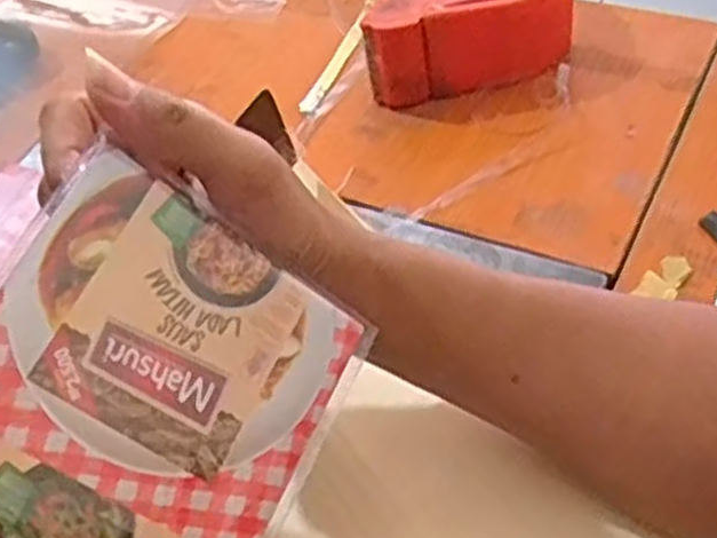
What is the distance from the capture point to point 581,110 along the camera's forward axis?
0.564 m

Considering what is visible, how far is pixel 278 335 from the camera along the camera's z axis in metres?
0.350

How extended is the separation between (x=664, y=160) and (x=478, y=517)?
24.2 centimetres

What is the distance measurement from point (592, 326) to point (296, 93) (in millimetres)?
317

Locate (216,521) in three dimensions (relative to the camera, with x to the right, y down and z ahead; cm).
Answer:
(-5.0, 8.9, 32.7)

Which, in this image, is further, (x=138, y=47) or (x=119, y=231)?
(x=138, y=47)

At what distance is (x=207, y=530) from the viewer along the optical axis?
32.5cm

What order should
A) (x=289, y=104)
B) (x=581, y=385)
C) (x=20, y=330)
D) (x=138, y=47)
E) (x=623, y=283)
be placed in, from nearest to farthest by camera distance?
1. (x=20, y=330)
2. (x=581, y=385)
3. (x=623, y=283)
4. (x=289, y=104)
5. (x=138, y=47)

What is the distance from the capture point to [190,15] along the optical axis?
0.705 meters

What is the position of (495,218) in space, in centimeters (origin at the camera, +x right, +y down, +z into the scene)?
(7.9, -2.9, 52.1)

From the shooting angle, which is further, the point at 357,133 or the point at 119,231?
the point at 357,133

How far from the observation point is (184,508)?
1.057 feet

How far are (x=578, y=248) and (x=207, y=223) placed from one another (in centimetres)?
23.5

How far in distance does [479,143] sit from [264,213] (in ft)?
0.804

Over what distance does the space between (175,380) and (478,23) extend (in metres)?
0.322

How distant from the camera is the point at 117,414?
0.315 meters

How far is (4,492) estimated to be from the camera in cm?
29.3

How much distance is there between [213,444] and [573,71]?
375 millimetres

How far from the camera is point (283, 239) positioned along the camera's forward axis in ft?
1.158

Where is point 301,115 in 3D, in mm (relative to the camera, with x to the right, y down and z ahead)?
(-38, -102, 606)

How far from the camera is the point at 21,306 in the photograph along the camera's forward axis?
303 mm

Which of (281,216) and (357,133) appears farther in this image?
(357,133)

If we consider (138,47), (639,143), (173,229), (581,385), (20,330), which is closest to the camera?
(20,330)
